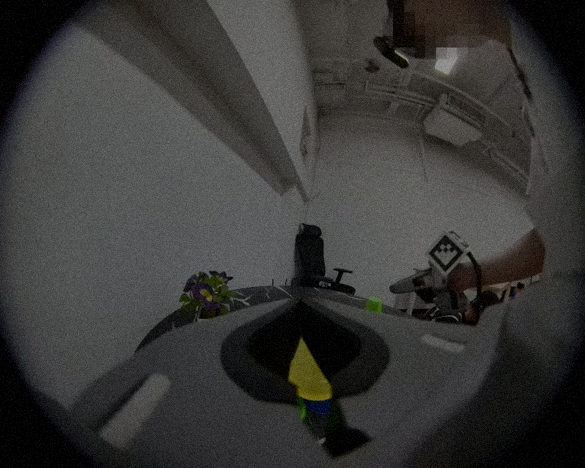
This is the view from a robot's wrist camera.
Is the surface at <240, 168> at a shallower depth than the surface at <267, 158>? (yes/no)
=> Yes.
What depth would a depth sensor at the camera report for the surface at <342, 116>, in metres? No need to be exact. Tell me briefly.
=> Maybe 1.8 m.
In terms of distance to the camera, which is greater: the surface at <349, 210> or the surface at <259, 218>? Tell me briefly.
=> The surface at <349, 210> is the farther one.
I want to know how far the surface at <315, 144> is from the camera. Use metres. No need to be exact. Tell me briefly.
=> It's 1.7 m away.
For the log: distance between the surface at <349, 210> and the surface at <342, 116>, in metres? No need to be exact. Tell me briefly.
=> Around 1.7 m, point to point.
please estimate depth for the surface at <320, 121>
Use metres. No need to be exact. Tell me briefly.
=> 1.9 m.
